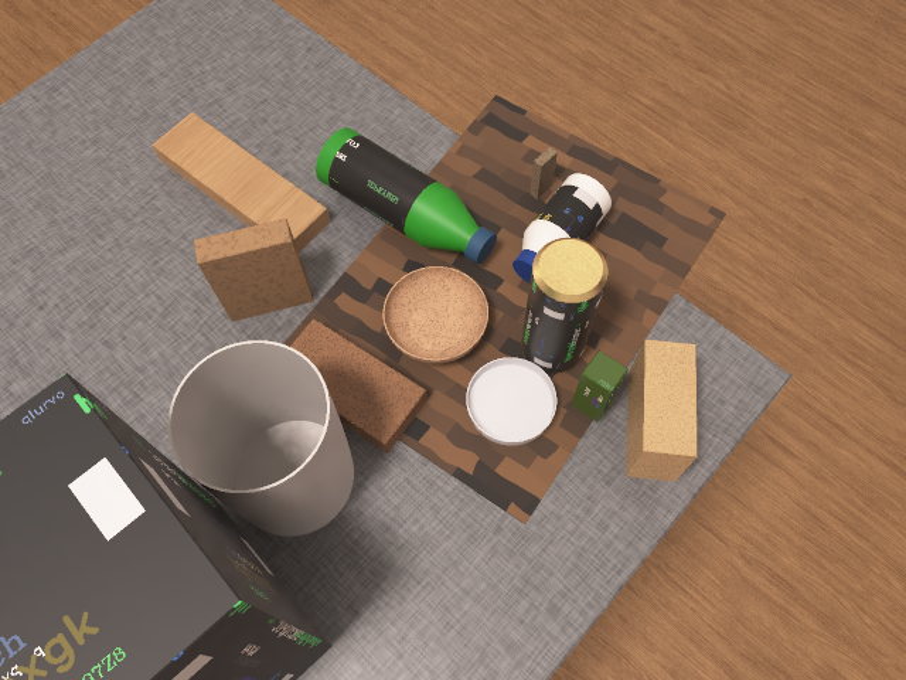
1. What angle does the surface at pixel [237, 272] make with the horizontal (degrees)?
90°
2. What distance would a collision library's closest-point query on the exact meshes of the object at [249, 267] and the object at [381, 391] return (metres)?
0.029 m
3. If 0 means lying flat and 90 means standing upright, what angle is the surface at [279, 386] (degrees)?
89°
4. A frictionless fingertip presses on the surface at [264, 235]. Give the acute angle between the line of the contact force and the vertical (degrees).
0°
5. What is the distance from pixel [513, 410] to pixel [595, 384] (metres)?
0.083 m
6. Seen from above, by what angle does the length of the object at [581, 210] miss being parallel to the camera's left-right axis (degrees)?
54°
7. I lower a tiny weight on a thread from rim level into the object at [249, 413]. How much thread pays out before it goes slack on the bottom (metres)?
0.144 m
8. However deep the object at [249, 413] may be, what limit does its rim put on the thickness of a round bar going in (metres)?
0.098 m
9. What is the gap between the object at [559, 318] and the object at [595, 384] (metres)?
0.017 m
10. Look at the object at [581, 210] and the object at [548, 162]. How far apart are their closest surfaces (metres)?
0.016 m
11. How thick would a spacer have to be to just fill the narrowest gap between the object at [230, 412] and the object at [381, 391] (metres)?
0.007 m
